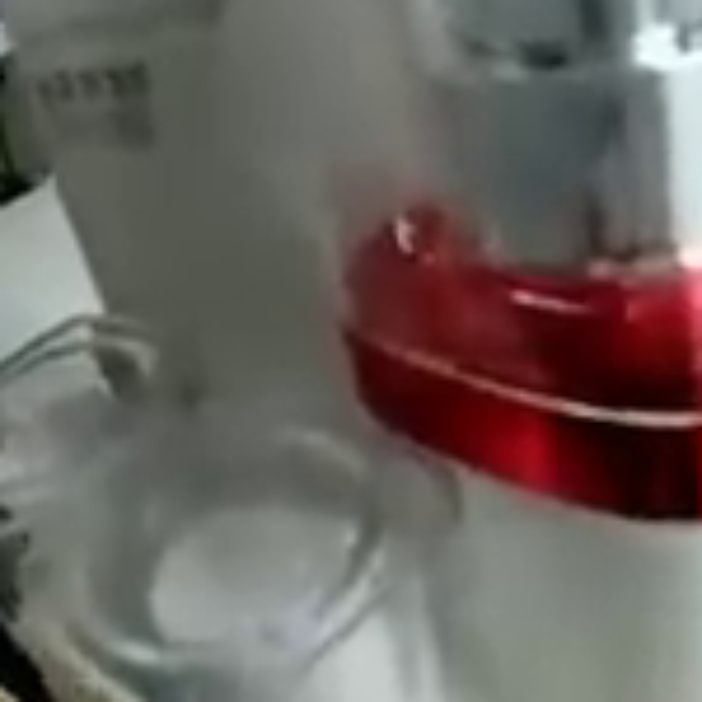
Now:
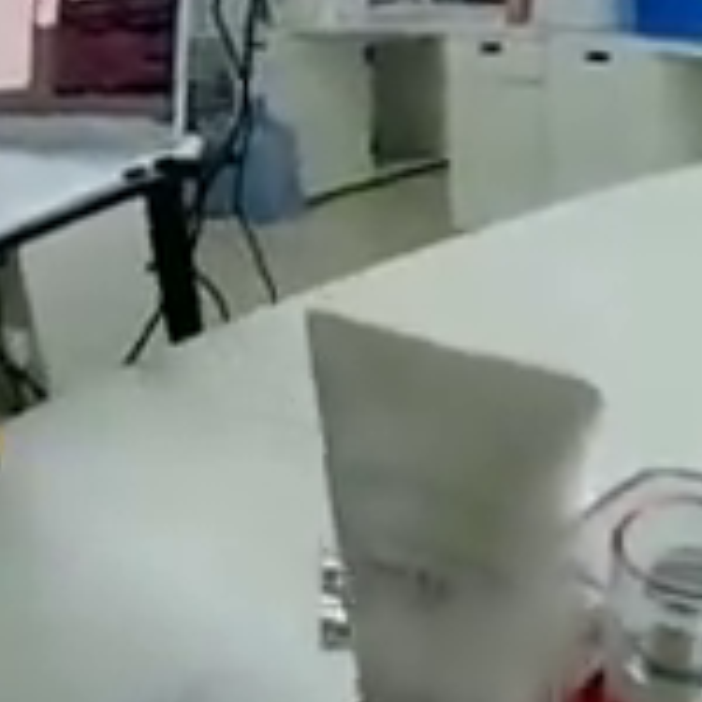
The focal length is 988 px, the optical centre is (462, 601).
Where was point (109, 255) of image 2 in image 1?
hidden
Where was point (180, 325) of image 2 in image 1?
hidden
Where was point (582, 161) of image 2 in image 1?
out of view
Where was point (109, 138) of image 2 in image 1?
out of view
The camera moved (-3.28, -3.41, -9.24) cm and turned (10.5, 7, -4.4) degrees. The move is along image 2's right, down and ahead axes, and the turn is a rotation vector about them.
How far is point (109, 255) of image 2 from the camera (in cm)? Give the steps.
In image 1: hidden, so can't triangulate
Estimated depth ≈ 206.7 cm
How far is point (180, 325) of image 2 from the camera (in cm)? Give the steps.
In image 1: hidden, so can't triangulate
Estimated depth ≈ 84.4 cm
